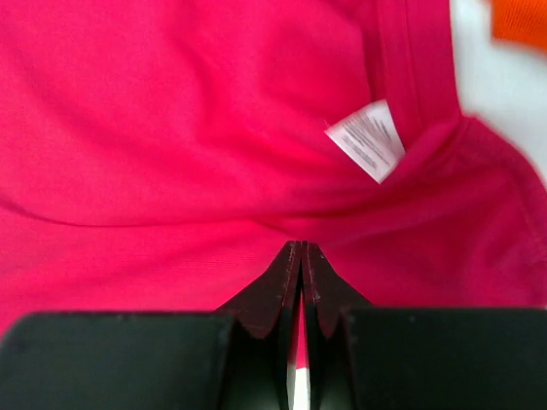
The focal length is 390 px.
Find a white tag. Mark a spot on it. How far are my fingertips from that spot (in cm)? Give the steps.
Where the fingertips would meet: pixel (300, 249), depth ≈ 14.9 cm
White tag: pixel (367, 139), depth ≈ 15.8 cm
Ahead = object depth − fingertip depth = 15.8 − 14.9 = 0.9 cm
Right of the fingertips ≈ 2.8 cm
Down from the fingertips ≈ -4.4 cm
Straight-line distance = √(ahead² + right² + down²) = √(0.9² + 2.8² + (-4.4)²) = 5.3 cm
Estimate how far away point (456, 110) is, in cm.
15.8
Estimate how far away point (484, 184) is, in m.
0.165
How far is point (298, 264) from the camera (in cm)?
11.5
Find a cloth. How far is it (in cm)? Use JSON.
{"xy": [188, 110], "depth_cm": 16.9}
